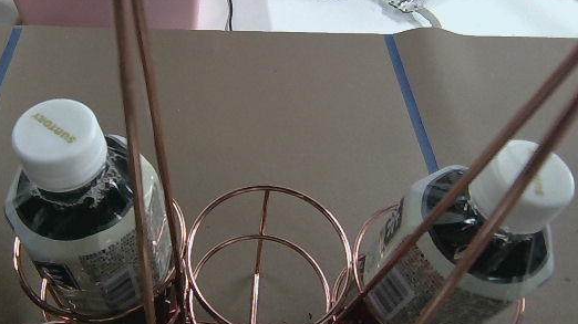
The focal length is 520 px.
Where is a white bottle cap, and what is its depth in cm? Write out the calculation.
Location: (58, 136)
Edges: (40, 103), (79, 186)
Apparent size = √((79 − 40)² + (186 − 103)²) = 92 px
True size ≈ 3.3 cm
Distance = focal length × true size / apparent size = 520 × 3.3 / 92 = 18.7 cm
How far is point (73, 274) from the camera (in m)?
0.213
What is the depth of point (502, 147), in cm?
16.1
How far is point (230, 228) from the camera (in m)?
0.405
